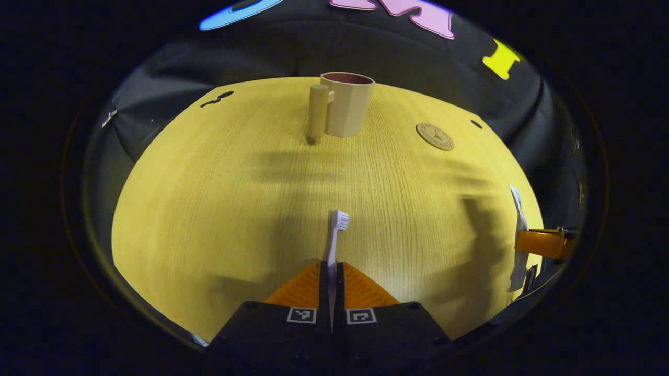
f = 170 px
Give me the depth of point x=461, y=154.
Roughly 26.4 cm.
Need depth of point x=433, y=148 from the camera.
Roughly 25.8 cm.
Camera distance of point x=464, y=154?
Roughly 26.6 cm.
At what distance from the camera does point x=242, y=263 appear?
Roughly 13.0 cm.
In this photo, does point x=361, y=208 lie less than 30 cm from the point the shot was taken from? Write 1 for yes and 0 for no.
1
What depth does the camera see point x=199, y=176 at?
Roughly 17.8 cm.
